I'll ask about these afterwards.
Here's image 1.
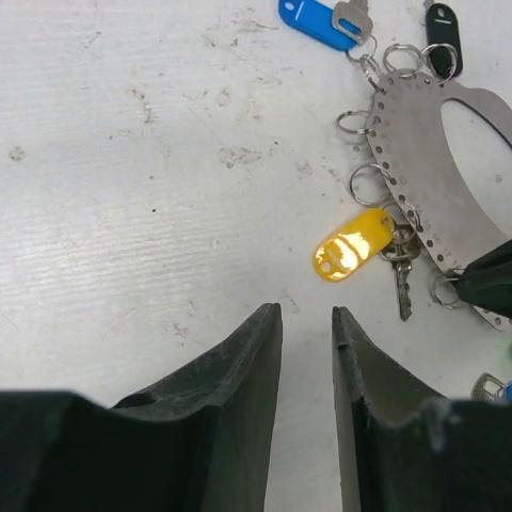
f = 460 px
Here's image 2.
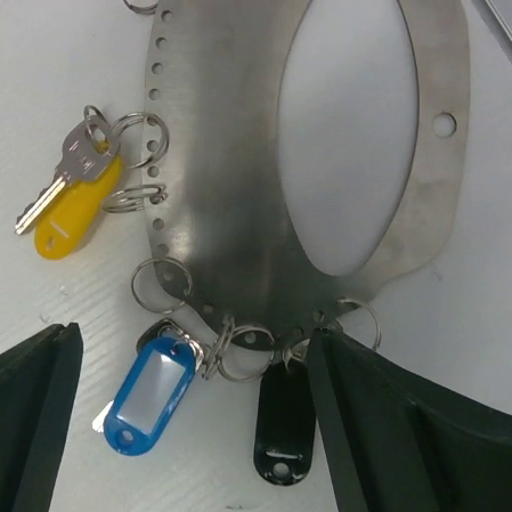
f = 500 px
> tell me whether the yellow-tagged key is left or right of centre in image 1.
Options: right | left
right
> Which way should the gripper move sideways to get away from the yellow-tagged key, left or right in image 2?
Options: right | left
right
